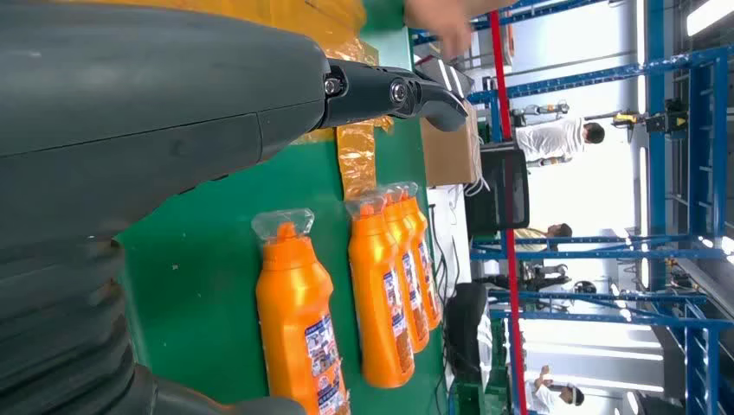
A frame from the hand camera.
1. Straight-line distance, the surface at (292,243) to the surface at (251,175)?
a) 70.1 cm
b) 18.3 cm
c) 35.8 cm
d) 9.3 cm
d
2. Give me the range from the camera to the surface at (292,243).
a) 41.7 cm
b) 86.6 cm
a
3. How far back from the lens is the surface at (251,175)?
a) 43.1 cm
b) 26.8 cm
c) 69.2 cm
a
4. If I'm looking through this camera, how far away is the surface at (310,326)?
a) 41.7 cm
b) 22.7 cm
a
